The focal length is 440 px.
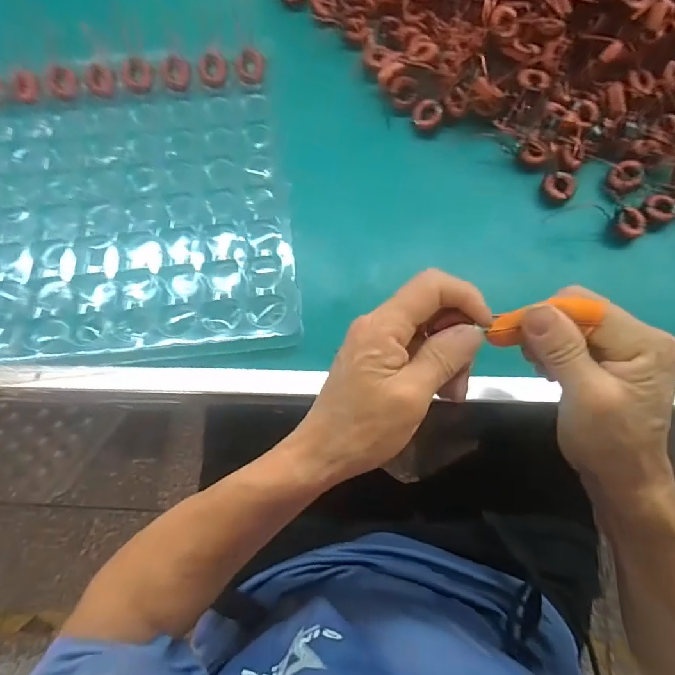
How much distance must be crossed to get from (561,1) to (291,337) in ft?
1.109

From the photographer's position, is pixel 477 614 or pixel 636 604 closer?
pixel 636 604

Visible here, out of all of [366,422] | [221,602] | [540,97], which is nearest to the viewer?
[366,422]

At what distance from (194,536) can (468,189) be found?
343mm

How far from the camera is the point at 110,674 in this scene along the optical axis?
0.239 m

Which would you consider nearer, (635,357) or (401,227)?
(635,357)

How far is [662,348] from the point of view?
0.718 ft

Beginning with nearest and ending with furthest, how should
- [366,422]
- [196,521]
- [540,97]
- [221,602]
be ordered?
[366,422]
[196,521]
[540,97]
[221,602]

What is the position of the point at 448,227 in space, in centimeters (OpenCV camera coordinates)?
(9.9, -9.9, 39.2)

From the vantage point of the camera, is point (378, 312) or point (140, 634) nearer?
point (378, 312)

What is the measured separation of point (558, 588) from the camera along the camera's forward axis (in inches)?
17.93

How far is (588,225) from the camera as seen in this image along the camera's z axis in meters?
0.363

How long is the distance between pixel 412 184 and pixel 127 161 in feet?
0.837

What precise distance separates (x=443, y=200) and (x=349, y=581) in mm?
348

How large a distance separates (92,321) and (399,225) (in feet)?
0.890

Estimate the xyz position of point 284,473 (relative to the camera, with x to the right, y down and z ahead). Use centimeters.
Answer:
(-2.9, 7.4, 23.8)

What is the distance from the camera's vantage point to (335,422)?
22.7 cm

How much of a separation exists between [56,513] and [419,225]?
102.6 cm

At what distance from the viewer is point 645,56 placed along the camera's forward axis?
36.9cm

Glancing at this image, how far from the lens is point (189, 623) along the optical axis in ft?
0.932

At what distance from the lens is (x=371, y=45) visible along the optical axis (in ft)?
1.333

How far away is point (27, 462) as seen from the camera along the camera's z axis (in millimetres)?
704

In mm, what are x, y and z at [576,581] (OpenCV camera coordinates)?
(243, 249, 448)
